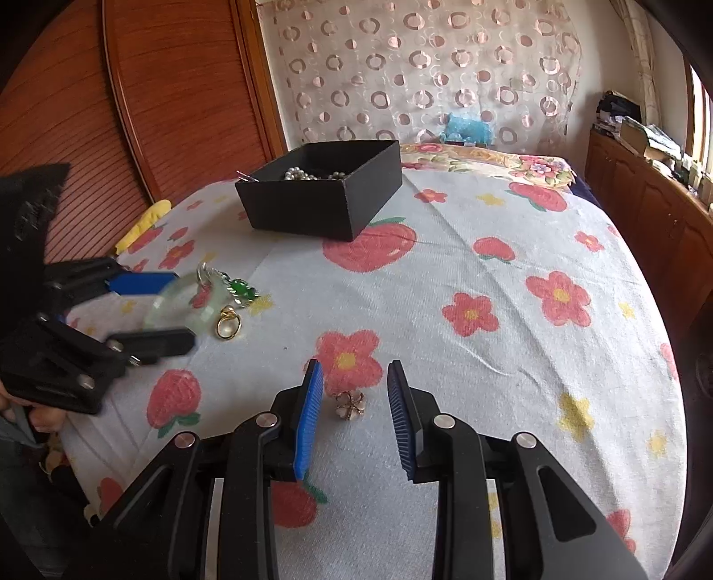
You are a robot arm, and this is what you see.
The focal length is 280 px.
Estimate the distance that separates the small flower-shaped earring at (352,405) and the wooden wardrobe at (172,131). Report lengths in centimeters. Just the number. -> 112.3
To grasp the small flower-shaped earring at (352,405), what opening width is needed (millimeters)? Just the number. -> 13
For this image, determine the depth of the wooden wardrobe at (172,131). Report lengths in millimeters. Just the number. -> 706
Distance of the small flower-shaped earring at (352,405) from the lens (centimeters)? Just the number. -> 12.4
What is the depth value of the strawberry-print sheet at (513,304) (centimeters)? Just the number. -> 15.7
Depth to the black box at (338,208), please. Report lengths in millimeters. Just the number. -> 206
